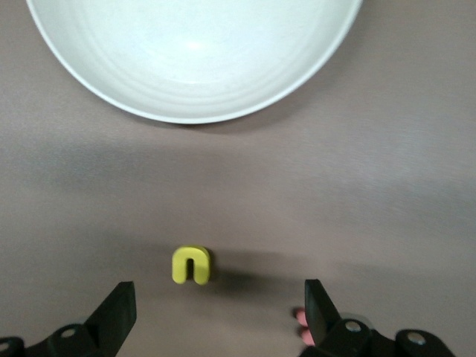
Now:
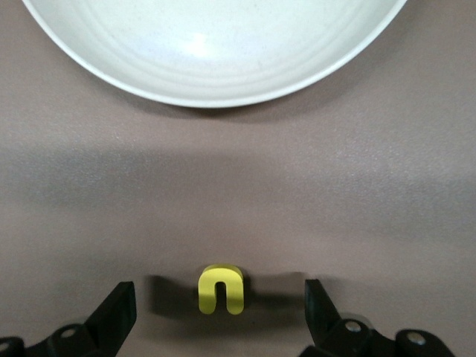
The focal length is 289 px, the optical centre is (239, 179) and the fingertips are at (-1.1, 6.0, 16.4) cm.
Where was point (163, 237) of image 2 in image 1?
[146, 221]
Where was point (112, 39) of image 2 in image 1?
[110, 62]
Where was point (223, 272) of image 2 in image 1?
[192, 251]
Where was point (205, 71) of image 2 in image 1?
[184, 91]
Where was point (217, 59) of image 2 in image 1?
[194, 82]
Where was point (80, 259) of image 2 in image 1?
[79, 236]
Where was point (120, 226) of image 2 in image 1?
[112, 212]
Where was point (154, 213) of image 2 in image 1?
[140, 202]
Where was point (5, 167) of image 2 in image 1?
[21, 161]
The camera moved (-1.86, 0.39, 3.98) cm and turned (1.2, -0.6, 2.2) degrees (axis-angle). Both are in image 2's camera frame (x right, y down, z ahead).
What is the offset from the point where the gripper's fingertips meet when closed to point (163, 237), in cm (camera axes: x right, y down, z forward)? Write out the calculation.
Same point in image 1: (146, 221)
Lens distortion: small, but the point shifts too little to triangulate reliably
Depth ~ 15.8 cm
Right of the camera = (x - centre x) * depth / focal length = (163 - 239) * 15.8 / 289 = -4.2 cm
Down from the camera = (y - centre y) * depth / focal length = (237 - 179) * 15.8 / 289 = 3.2 cm
From the fingertips = (right, down, depth) - fingertips = (-4.2, 3.2, 15.8) - (-1.1, 6.0, 16.4) = (-3.1, -2.8, -0.6) cm
Is that point where the fingertips would close? no
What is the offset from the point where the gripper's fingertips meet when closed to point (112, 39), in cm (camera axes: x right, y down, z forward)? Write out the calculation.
Same point in image 1: (110, 62)
Lens distortion: small
Corrected for the turn = (110, 62) rotated by (-1.2, 0.6, -2.2) degrees = (110, 74)
Shift in y = 74 - 39 = 35 px
Pixels from centre = 74 - 179 = -105 px
Depth = (focal length * move down - pixels from centre * move ahead) / shift = (289 * 0.39 - (-105) * 3.98) / 35 = (112.71 - (-417.9)) / 35 = 530.61 / 35 = 15.2 cm
Right of the camera ~ -6.8 cm
Down from the camera ~ -7.5 cm
From the fingertips = (right, down, depth) - fingertips = (-6.8, -7.5, 15.2) - (-1.1, 6.0, 16.4) = (-5.7, -13.5, -1.2) cm
Is that point where the fingertips would close? no
